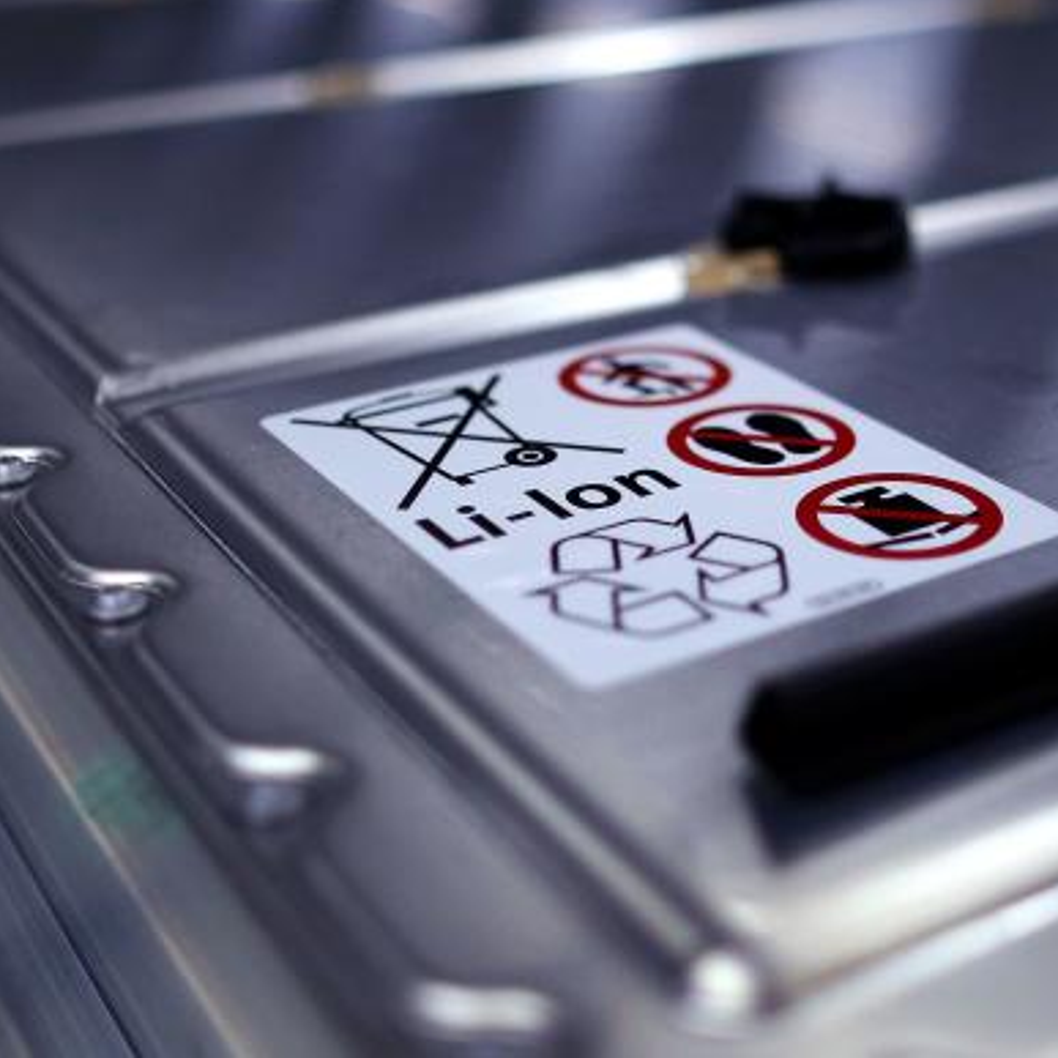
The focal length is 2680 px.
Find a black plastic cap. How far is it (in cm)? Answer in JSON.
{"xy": [821, 233], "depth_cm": 60.2}
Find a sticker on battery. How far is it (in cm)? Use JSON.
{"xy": [657, 496], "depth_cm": 48.1}
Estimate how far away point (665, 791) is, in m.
0.399
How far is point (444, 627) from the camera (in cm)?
43.8
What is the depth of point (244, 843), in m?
0.391
